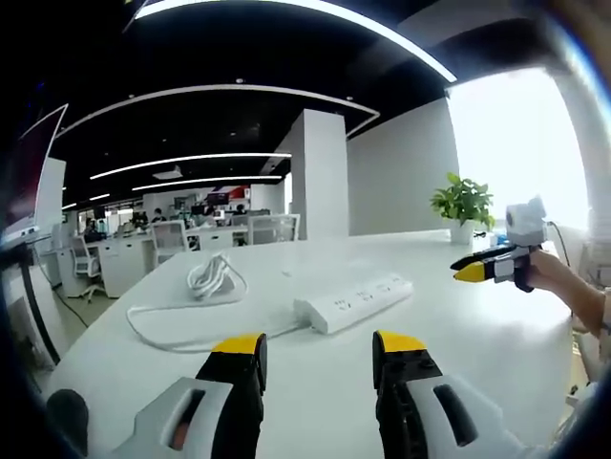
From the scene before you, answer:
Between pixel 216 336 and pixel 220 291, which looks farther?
pixel 220 291

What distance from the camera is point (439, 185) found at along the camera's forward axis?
2.169m

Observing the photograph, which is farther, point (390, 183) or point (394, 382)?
point (390, 183)

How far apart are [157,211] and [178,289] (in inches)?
217.14

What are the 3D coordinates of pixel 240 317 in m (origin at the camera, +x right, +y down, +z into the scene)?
(-0.114, 0.119, 0.282)

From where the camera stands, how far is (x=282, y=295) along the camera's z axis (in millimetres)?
372

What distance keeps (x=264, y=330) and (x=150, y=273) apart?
1.574 feet

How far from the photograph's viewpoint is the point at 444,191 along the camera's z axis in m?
0.871

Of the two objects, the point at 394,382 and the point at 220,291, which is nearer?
the point at 394,382

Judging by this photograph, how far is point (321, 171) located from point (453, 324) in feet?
10.318

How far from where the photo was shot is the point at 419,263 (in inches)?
21.88

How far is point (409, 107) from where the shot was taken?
7.450ft

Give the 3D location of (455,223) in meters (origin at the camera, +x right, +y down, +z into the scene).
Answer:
(0.688, -0.085, 0.805)

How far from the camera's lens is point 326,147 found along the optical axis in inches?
121.03

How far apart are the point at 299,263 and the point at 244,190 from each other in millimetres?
4972

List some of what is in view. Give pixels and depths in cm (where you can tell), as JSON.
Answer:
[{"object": "white desk", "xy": [496, 334]}, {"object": "potted plant", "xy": [463, 204], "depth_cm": 74.9}, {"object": "white power strip", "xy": [353, 299], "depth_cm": 27.2}]

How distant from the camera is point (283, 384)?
154 mm

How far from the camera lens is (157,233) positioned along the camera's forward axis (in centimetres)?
172.4
